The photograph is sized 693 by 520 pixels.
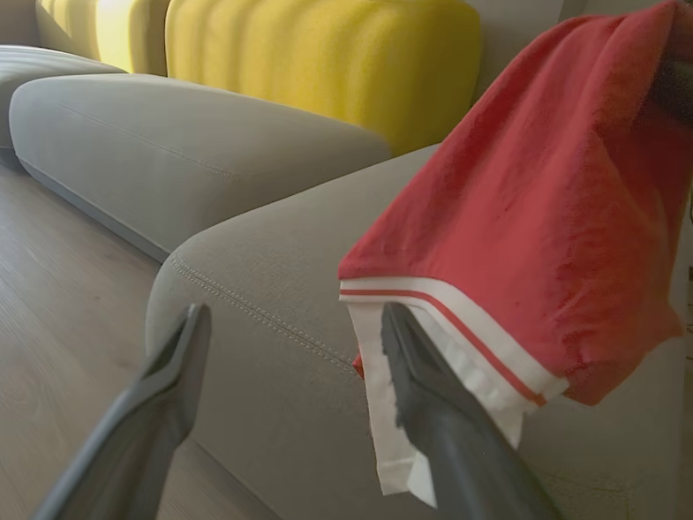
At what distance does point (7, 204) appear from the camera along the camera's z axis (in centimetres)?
131.0

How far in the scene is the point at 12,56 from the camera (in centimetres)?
160.6

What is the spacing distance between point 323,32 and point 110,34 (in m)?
1.184

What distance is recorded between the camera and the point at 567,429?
1.156 ft

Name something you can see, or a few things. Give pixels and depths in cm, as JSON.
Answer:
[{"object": "seat", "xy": [274, 252], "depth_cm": 50.7}]

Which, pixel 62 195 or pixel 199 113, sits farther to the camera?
pixel 62 195

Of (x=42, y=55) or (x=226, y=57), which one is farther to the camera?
(x=42, y=55)

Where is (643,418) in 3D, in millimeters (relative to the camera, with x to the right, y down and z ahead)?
(247, 133, 373)

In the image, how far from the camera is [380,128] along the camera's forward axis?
1.182m

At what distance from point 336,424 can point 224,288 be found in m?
0.192

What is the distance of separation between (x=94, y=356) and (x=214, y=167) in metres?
0.438

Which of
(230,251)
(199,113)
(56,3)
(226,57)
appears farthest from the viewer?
(56,3)

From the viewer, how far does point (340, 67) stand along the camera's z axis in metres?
1.206

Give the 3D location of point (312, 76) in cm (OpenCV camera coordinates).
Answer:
(-10.4, -54.3, 127.0)

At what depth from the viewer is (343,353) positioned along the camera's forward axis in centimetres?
40.7

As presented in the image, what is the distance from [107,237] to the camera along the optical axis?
3.911 feet

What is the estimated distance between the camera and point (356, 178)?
2.469ft

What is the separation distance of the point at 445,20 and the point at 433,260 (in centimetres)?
108.8
